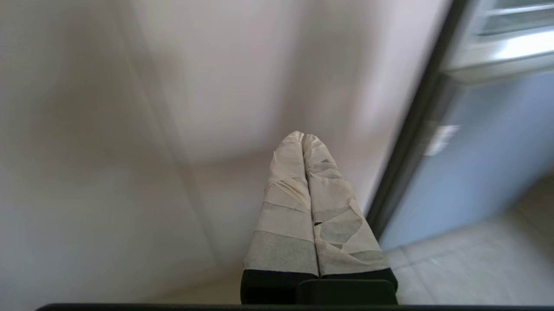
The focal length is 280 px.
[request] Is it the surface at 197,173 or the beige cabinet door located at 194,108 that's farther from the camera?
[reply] Probably the surface at 197,173.
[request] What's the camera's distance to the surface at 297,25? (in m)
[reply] Its depth is about 0.447 metres.
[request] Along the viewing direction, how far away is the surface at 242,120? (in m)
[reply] Close to 0.551 metres.
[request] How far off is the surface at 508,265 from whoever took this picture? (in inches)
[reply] Maybe 43.3 inches.
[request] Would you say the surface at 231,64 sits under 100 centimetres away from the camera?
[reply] yes
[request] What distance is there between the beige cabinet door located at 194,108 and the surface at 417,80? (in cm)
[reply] Looks like 47.4 centimetres.
